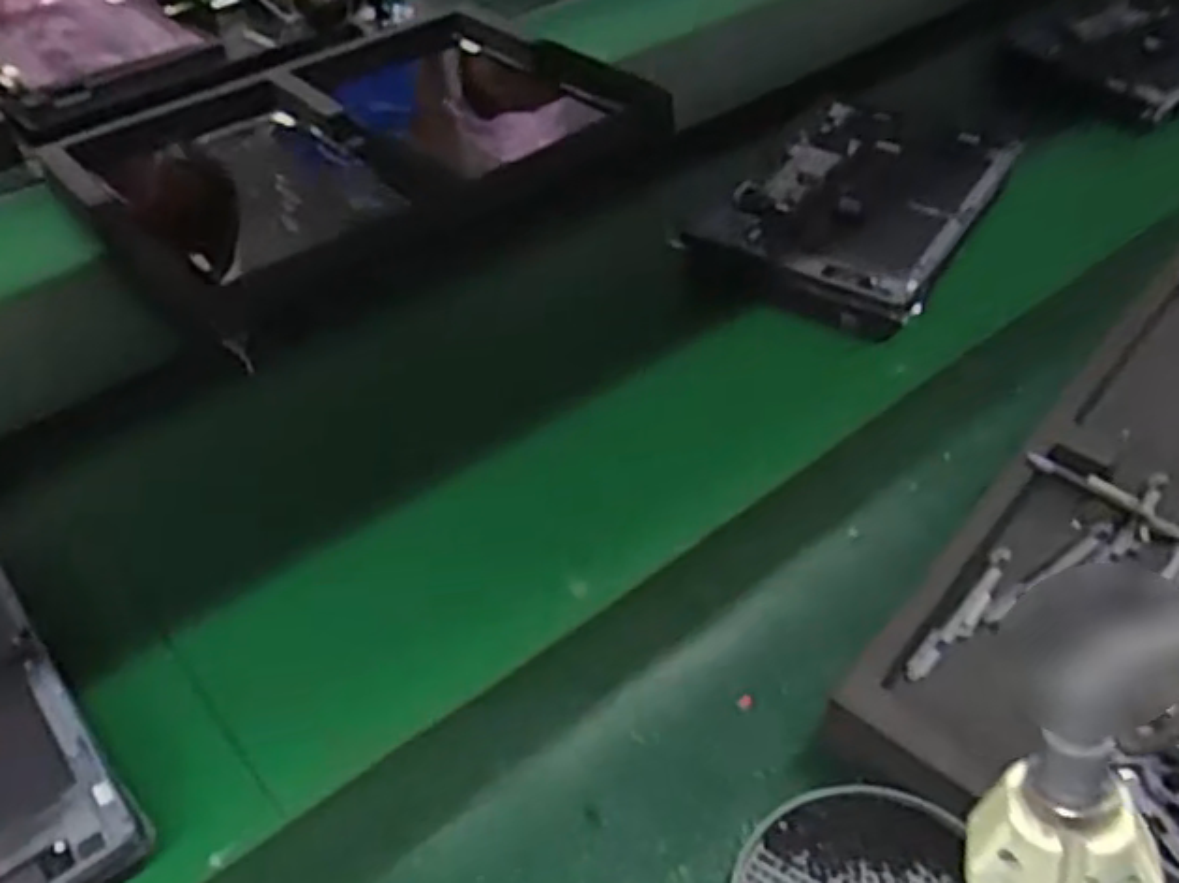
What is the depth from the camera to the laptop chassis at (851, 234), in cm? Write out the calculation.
Edge pixels: (717, 200), (920, 313)
Real size across the view ≈ 17.1 cm
Size in the image = √((920 - 717)² + (313 - 200)²) = 232 px
Focal length ≈ 1050 px
Depth = focal length × real size / size in the image = 1050 × 17.1 / 232 = 77.4 cm
